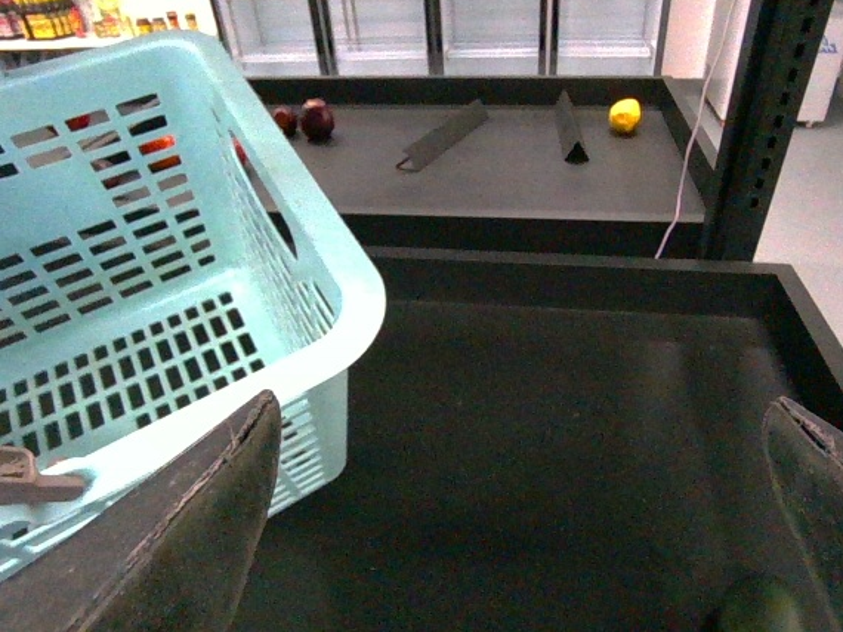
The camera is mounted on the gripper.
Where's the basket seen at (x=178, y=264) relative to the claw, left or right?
left

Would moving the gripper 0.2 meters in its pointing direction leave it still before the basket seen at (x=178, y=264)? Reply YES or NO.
YES

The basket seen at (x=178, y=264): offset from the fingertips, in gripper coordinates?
left by 0.242 meters; down by 0.148 meters; forward by 0.330 meters

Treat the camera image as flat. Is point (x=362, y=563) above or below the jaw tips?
below

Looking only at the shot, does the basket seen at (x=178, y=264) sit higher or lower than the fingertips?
higher

